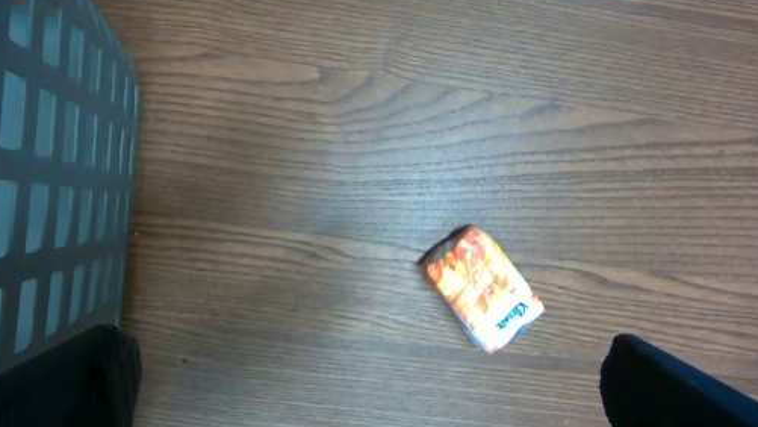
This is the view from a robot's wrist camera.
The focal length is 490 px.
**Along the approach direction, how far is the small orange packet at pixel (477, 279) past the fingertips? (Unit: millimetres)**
Roughly 203mm

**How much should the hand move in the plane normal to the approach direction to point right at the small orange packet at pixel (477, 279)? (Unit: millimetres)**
Right: 76mm; down: 136mm

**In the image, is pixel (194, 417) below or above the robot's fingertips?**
Below

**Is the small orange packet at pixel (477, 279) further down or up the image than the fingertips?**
Up

